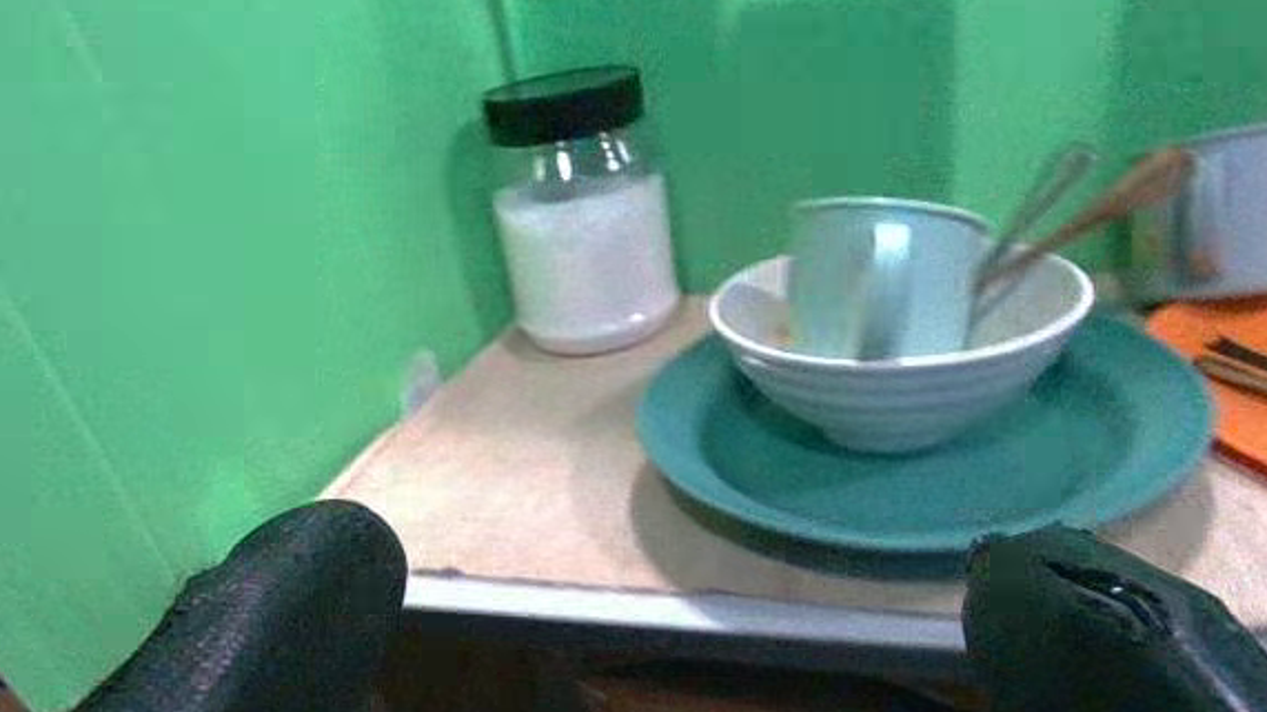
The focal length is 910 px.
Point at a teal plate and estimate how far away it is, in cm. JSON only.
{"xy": [919, 469], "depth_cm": 37.4}
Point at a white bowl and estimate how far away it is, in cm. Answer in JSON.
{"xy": [901, 371], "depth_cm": 32.2}
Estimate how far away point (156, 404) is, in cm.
35.6
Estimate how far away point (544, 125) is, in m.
0.478
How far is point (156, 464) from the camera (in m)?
0.359
